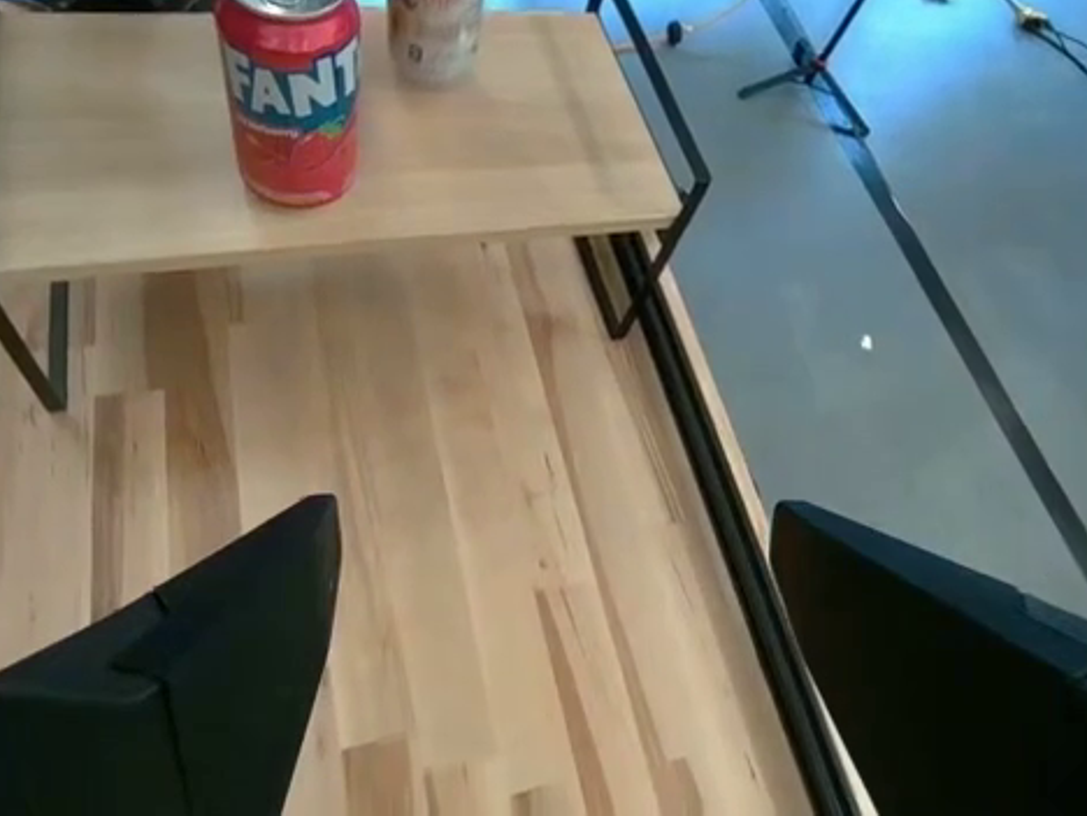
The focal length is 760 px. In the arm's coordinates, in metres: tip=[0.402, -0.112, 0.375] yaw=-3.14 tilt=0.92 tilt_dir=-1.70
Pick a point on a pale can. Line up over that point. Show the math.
Pale can: at (437, 38)
Going straight down, the gripper lands at: (409, 770)
Error right in the picture ≈ -0.023 m, ignoring height (the point only appears right of the landing spot because of the viewpoint)
Error up in the picture ≈ 0.381 m
Picture right, in the arm's axes = (cos(yaw), sin(yaw)) = (cos(-3.14), sin(-3.14)) = (-1.000, -0.002)
Picture up, in the arm's axes = (-sin(yaw), cos(yaw)) = (0.002, -1.000)
Move = error right * picture right + error up * picture up = -0.023 * (-1.000, -0.002) + 0.381 * (0.002, -1.000) = (0.024, -0.381) m
New position = tip + move = (0.402, -0.112) + (0.024, -0.381) = (0.426, -0.493) m
Length of the move = sqrt(0.024^2 + (-0.381)^2) = 0.382 m
Lined up before the move (within 0.02 m)? 0.382 >= 0.02, so no
